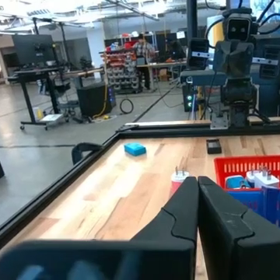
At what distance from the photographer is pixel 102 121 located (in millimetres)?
4075

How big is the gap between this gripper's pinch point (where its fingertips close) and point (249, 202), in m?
0.255

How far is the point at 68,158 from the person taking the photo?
115.91 inches

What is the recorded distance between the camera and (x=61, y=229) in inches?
16.17

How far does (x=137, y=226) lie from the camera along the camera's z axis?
15.14 inches

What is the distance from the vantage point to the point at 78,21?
15.617 ft

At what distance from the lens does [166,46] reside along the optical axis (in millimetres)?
4669

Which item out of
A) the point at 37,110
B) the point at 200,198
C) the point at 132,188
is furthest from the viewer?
the point at 37,110

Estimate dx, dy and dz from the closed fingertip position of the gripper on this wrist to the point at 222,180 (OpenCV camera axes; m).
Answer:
(0.114, 0.048, 0.305)

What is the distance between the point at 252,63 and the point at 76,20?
491.6 cm

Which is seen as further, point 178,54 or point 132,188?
point 178,54

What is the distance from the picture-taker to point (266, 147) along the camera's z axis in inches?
23.00

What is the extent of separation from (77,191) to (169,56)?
4582 millimetres

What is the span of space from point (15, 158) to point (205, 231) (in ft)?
11.220

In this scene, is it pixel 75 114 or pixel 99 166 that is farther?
pixel 75 114

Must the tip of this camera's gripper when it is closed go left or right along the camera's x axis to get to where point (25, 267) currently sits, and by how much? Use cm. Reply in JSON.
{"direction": "left", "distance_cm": 4.1}

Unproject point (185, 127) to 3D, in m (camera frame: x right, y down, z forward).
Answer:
(0.143, -0.040, 0.774)

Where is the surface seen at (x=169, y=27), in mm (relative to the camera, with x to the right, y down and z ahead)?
(554, -2101, 4679)

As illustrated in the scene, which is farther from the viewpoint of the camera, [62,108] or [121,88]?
[121,88]

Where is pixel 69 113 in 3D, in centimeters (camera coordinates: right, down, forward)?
(-112.0, -43.5, 427.9)

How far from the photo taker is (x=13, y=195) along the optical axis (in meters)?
2.305

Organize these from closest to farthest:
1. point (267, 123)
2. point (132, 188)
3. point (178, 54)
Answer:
point (132, 188)
point (267, 123)
point (178, 54)

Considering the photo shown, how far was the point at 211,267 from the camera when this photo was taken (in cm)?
7.8

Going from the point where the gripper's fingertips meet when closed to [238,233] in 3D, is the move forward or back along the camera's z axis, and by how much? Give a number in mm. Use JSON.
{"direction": "back", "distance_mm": 49}

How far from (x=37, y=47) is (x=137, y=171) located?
3.656 metres

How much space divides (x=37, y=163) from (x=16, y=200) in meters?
0.749

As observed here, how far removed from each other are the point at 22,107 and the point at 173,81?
302.4 cm
